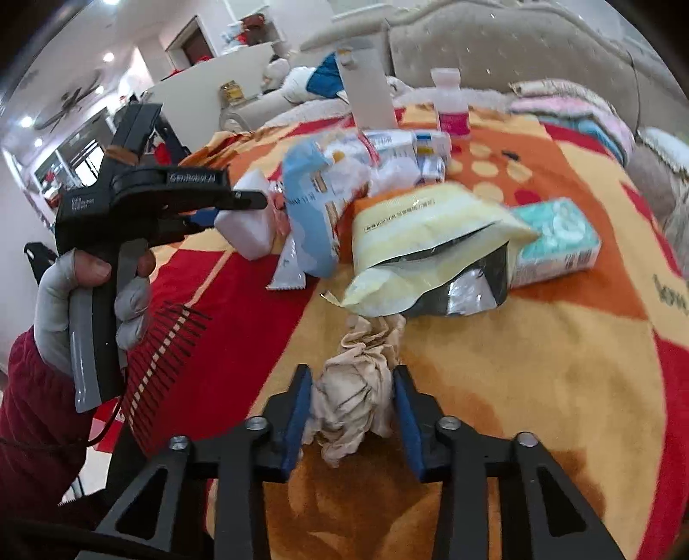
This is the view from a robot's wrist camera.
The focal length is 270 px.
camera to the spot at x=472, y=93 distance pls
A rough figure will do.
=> 82 centimeters
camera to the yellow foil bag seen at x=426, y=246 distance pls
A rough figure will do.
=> 13 centimeters
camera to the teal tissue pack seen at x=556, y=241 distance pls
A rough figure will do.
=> 12 centimeters
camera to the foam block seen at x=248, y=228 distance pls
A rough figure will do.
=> 22 centimeters
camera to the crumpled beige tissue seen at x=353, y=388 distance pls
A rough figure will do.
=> 11 centimeters
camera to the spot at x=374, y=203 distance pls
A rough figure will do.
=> 16 centimeters
